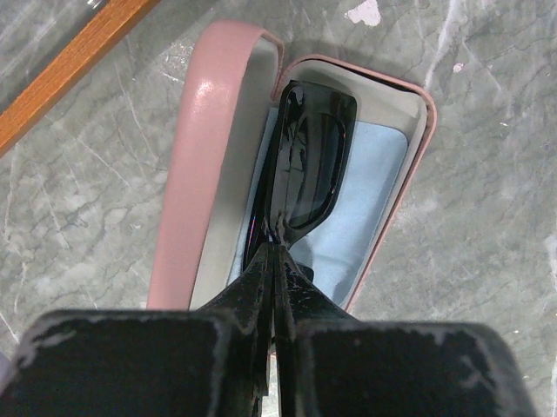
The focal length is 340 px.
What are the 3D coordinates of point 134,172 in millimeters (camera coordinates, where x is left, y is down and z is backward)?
(78, -21, -184)

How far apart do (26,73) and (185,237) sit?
0.481ft

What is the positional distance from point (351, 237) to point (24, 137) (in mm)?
185

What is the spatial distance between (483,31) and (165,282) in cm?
15.9

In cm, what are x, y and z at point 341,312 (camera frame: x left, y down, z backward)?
(-1.5, 2.4, -8.1)

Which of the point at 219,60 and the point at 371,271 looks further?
the point at 371,271

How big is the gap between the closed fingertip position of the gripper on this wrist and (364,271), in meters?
0.066

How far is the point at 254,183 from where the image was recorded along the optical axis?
0.152m

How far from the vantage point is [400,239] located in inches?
7.16

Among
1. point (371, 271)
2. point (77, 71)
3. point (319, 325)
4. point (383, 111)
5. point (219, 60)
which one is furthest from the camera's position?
point (371, 271)

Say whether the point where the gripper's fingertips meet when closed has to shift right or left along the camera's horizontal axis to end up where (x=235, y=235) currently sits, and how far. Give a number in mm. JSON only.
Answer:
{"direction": "left", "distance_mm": 20}

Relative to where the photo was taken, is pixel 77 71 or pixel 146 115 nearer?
pixel 77 71

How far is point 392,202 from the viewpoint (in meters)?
0.175

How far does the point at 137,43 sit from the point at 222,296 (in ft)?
0.436

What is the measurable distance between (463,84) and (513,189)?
0.059m

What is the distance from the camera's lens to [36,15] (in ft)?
0.517

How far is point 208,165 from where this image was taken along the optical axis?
8.7 cm

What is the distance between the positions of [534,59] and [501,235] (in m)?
0.084

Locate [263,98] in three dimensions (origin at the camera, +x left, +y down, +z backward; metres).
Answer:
(0.006, -0.047, -0.141)

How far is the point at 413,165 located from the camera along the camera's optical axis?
166mm

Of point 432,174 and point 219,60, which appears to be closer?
point 219,60

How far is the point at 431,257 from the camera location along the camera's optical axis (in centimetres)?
18.4

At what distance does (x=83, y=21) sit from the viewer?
0.157 m

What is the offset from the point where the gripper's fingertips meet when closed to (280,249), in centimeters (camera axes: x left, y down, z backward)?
(0.0, -0.3, 1.2)

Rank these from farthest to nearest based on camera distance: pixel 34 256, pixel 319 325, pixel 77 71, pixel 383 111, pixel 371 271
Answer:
1. pixel 34 256
2. pixel 371 271
3. pixel 383 111
4. pixel 77 71
5. pixel 319 325

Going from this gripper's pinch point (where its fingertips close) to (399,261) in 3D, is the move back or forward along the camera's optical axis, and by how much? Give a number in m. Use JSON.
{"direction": "forward", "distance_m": 0.038}

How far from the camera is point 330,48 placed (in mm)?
150
